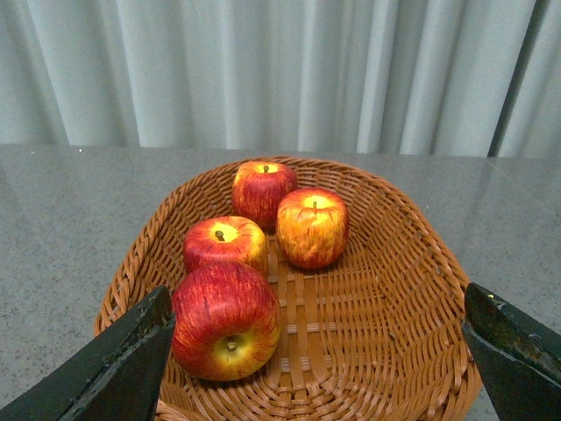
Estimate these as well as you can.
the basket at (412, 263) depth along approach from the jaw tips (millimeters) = 147
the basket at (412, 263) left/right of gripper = right
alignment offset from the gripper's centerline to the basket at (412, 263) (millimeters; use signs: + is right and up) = 98, -105
